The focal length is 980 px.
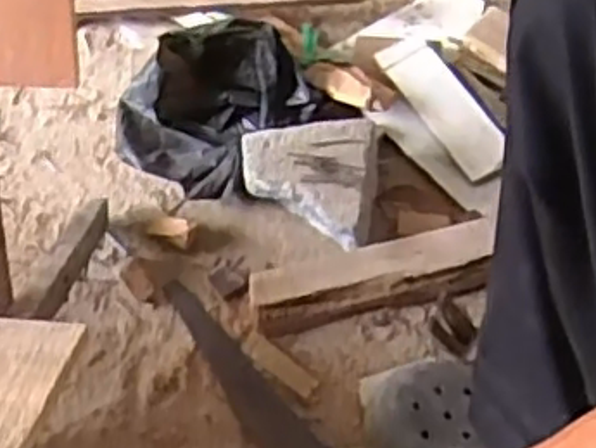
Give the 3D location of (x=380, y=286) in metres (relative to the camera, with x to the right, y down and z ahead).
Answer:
(0.074, 0.054, 0.875)

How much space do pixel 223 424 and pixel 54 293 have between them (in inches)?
7.05

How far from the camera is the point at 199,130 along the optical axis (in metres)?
1.02

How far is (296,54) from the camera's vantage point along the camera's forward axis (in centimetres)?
103.3

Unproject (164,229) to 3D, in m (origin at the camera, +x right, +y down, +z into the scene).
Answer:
(-0.126, 0.003, 0.946)

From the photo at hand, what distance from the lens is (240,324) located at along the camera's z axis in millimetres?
893

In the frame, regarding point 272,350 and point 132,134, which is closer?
point 272,350

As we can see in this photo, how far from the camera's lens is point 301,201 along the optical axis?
2.936 ft

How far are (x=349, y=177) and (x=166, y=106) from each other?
22.6cm

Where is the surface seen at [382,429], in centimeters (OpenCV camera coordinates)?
(6.6, 15.5, 77.2)

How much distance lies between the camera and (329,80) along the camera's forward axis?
1.00 meters

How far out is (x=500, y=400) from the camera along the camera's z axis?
0.72 m

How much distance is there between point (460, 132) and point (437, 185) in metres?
0.07

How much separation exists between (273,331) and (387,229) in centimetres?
15.1

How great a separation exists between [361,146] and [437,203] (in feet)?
0.32

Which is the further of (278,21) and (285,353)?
(278,21)

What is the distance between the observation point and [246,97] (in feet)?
3.30

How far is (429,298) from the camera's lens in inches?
34.91

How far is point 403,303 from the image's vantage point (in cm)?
88.8

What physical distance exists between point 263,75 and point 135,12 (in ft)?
0.63
